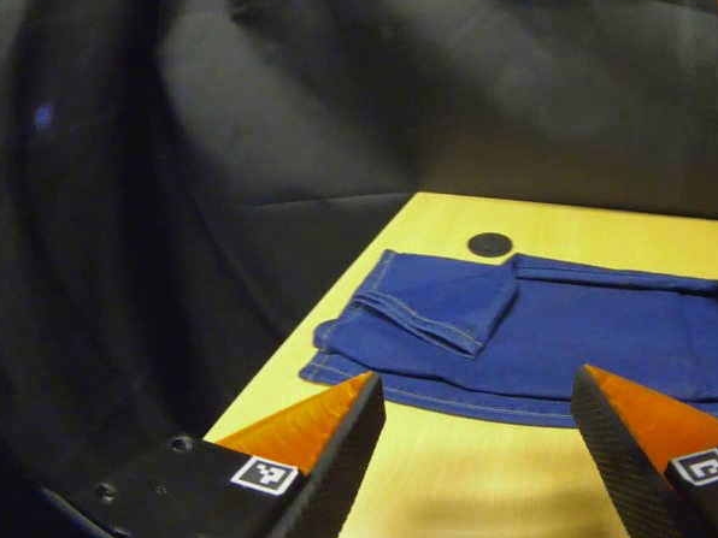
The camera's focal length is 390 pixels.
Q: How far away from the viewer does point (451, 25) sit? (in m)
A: 0.370
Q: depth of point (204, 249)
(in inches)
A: 27.4
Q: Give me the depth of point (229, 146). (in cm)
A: 58.2
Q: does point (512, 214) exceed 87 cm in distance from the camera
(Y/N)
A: N
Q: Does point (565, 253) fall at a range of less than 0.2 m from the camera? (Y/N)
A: N
